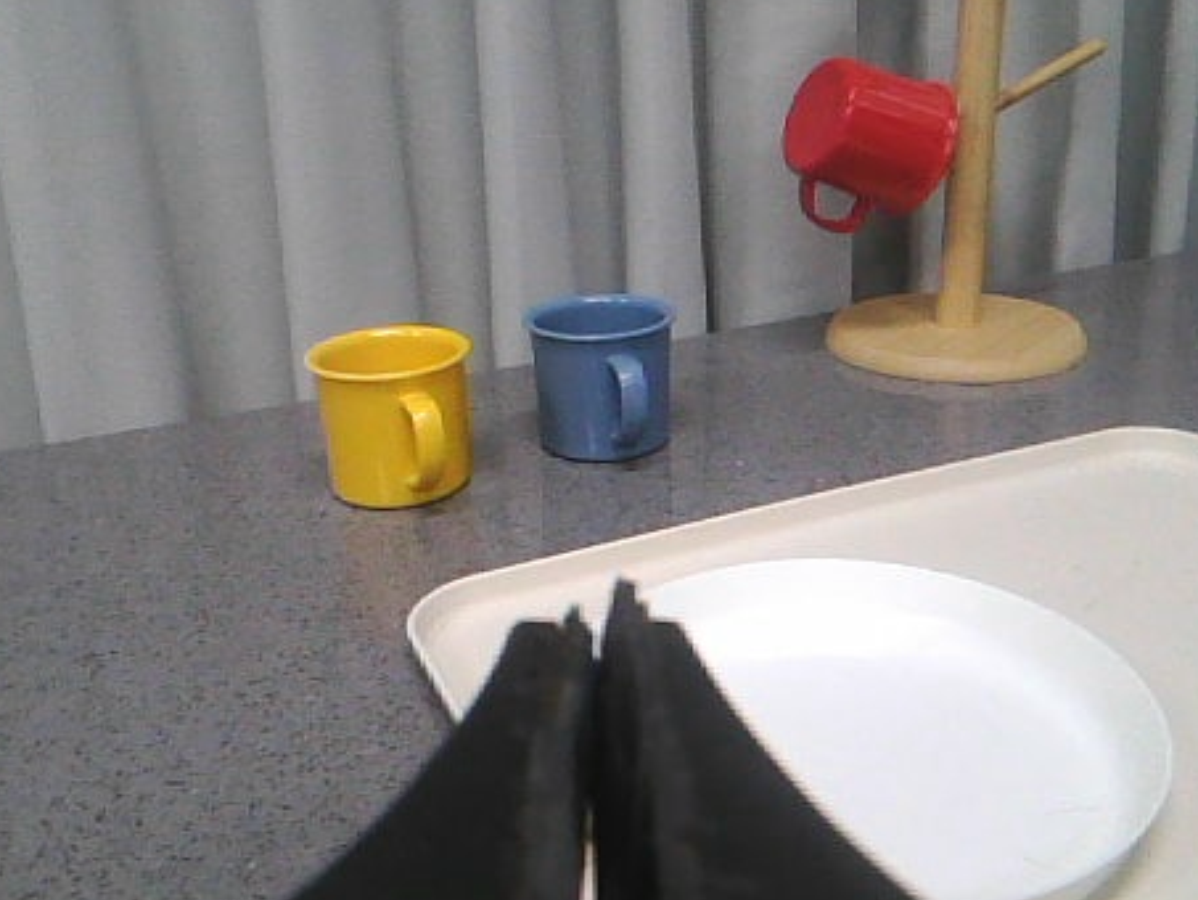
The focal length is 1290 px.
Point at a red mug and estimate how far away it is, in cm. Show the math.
Pixel: (874, 133)
Opposite edges: (783, 129), (944, 172)
Size in pixels = sqrt((944 - 783)^2 + (172 - 129)^2) = 167 px
Real size: about 9.4 cm
Distance from the camera = focal length * real size / size in pixels = 1290 * 9.4 / 167 = 72.6 cm
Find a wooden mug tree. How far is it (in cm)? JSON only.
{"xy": [956, 337], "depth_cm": 77.3}
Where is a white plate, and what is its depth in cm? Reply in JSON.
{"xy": [974, 739], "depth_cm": 40.6}
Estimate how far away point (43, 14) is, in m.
0.647
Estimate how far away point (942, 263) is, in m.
0.781
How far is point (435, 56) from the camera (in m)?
0.745
